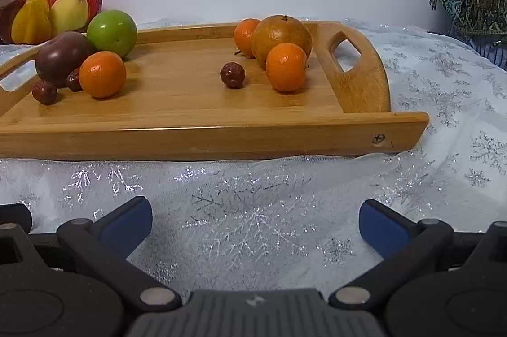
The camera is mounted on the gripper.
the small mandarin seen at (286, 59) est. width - 30 mm
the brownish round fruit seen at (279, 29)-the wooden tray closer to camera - The brownish round fruit
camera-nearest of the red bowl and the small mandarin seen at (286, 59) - The small mandarin
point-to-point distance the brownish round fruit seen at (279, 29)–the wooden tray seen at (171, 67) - 116 mm
